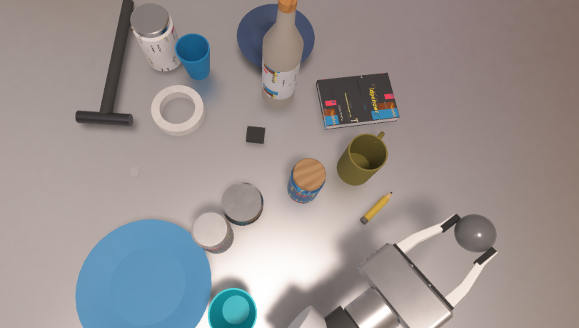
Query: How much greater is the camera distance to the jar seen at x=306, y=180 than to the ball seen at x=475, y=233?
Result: 151 millimetres
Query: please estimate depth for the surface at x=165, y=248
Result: 725 millimetres
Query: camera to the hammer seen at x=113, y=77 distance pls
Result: 807 millimetres
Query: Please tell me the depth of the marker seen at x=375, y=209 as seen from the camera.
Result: 773 millimetres
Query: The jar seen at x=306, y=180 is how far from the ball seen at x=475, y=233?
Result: 285 millimetres
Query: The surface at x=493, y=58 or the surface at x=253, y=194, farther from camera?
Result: The surface at x=493, y=58
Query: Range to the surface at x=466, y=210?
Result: 805 millimetres
